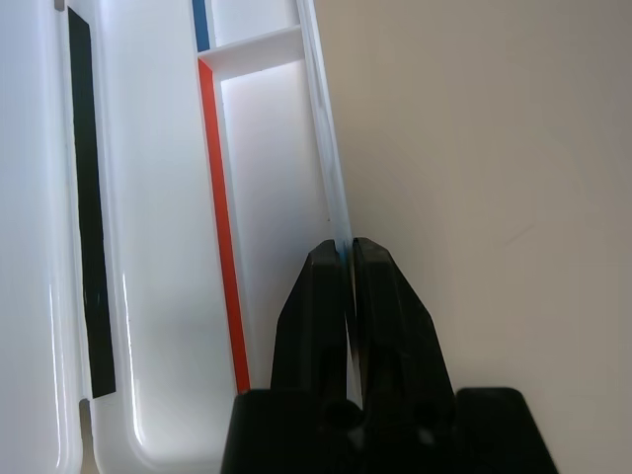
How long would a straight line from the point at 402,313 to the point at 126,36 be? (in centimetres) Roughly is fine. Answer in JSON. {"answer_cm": 14}
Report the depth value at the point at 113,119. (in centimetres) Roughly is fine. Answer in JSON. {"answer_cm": 14}
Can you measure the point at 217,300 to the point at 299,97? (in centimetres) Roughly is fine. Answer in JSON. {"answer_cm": 8}
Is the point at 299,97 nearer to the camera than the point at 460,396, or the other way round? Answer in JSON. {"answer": "point at 460,396"}
